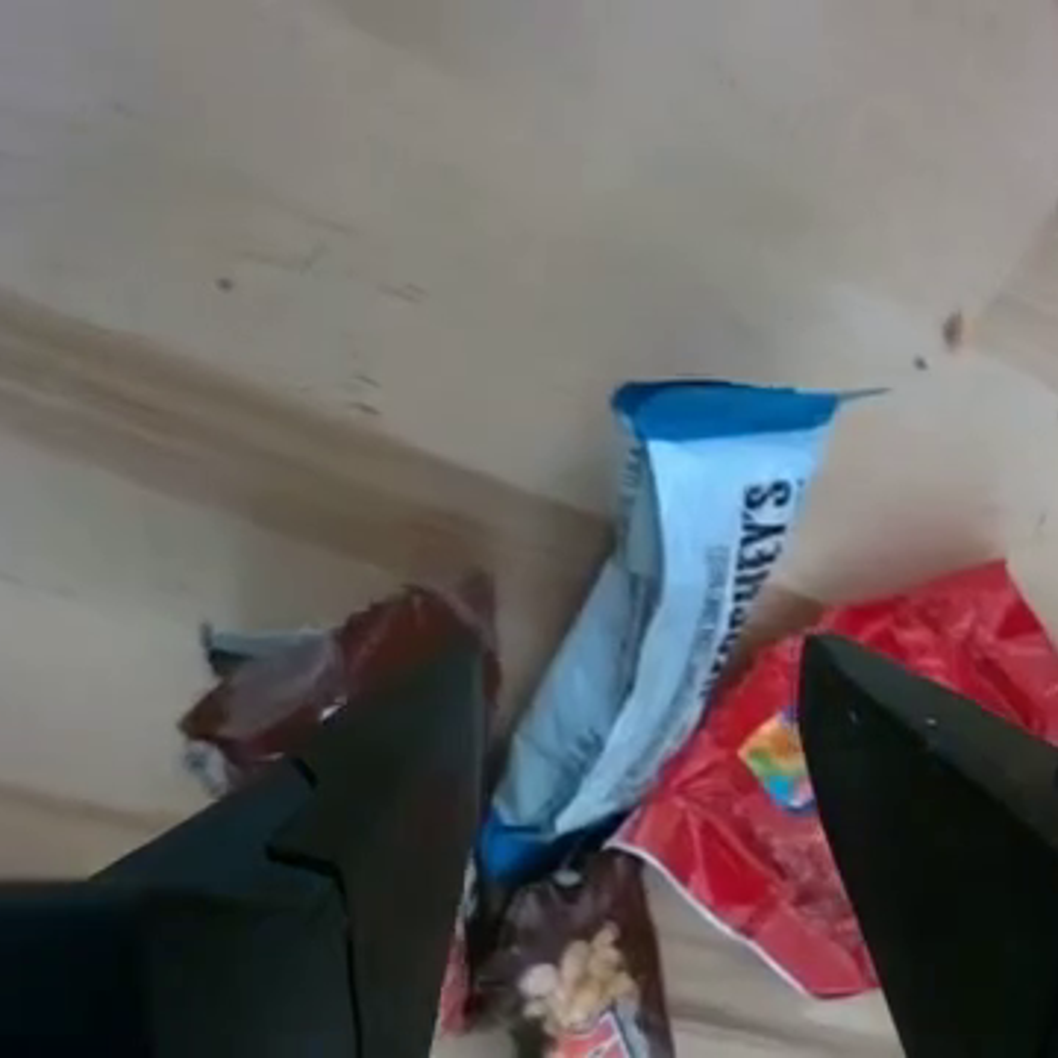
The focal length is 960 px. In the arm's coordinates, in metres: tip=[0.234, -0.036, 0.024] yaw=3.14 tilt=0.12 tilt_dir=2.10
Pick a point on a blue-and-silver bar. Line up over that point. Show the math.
Blue-and-silver bar: at (686, 601)
Spot straight below the gripper: (652, 614)
Gap right in the image ≈ 0.004 m
Gap up in the image ≈ 0.002 m
Image right, in the arm's axes = (cos(yaw), sin(yaw)) = (cos(3.14), sin(3.14)) = (-1.000, 0.002)
Image up, in the arm's axes = (-sin(yaw), cos(yaw)) = (-0.002, -1.000)
Move = gap right × image right + gap up × image up = 0.004 × (-1.000, 0.002) + 0.002 × (-0.002, -1.000) = (-0.004, -0.002) m
Goal = tip + move = (0.234, -0.036) + (-0.004, -0.002) = (0.230, -0.038) m
Distance to move = √((-0.004)² + (-0.002)²) = 0.004 m
Already lined up (within 0.02 m)? 0.004 < 0.02, so yes
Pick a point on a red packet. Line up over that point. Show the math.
Red packet: at (983, 639)
Spot straight below the gripper: (652, 614)
Gap right in the image ≈ 0.056 m
Gap up in the image ≈ -0.019 m
Image right, in the arm's axes = (cos(yaw), sin(yaw)) = (cos(3.14), sin(3.14)) = (-1.000, 0.002)
Image up, in the arm's axes = (-sin(yaw), cos(yaw)) = (-0.002, -1.000)
Move = gap right × image right + gap up × image up = 0.056 × (-1.000, 0.002) + (-0.019) × (-0.002, -1.000) = (-0.056, 0.019) m
Goal = tip + move = (0.234, -0.036) + (-0.056, 0.019) = (0.178, -0.017) m
Distance to move = √((-0.056)² + 0.019²) = 0.059 m
Already lined up (within 0.02 m)? 0.059 ≥ 0.02, so no
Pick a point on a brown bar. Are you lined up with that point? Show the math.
Brown bar: at (324, 677)
Spot straight below the gripper: (652, 614)
Gap right in the image ≈ -0.042 m
Gap up in the image ≈ -0.006 m
Image right, in the arm's axes = (cos(yaw), sin(yaw)) = (cos(3.14), sin(3.14)) = (-1.000, 0.002)
Image up, in the arm's axes = (-sin(yaw), cos(yaw)) = (-0.002, -1.000)
Move = gap right × image right + gap up × image up = -0.042 × (-1.000, 0.002) + (-0.006) × (-0.002, -1.000) = (0.042, 0.006) m
Goal = tip + move = (0.234, -0.036) + (0.042, 0.006) = (0.276, -0.030) m
Distance to move = √(0.042² + 0.006²) = 0.042 m
Lined up (within 0.02 m)? 0.042 ≥ 0.02, so no
